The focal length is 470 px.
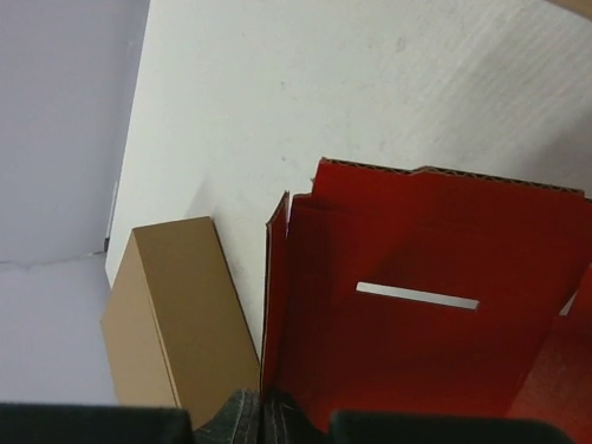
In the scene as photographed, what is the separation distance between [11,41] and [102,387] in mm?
531

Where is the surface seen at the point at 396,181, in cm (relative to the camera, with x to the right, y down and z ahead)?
(2.8, -1.2, 13.4)

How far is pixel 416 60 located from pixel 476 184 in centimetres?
7.1

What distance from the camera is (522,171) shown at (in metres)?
0.151

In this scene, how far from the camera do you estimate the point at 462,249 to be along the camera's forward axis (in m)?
0.143

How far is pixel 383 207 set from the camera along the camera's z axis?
13.8cm

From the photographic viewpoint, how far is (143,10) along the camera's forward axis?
1.383 ft

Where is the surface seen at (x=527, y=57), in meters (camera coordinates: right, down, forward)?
(0.069, -0.049, 0.143)

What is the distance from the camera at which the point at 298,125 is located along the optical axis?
264mm

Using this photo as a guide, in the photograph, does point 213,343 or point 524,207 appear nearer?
point 524,207

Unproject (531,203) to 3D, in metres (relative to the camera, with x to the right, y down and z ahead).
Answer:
(0.066, -0.005, 0.134)

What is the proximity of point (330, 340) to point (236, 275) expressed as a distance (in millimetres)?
193

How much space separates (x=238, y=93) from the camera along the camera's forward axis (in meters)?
0.320

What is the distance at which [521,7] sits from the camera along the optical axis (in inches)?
5.59

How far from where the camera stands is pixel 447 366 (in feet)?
0.516

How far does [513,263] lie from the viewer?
0.471ft

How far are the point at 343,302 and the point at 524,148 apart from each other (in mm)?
74

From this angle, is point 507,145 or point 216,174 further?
point 216,174

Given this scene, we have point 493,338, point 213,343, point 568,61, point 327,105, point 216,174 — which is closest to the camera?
point 568,61

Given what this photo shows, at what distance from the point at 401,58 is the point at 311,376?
12.7cm

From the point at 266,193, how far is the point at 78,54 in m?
0.263

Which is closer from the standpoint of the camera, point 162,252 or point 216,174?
point 162,252

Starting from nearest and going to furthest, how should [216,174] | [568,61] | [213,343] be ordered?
[568,61], [213,343], [216,174]
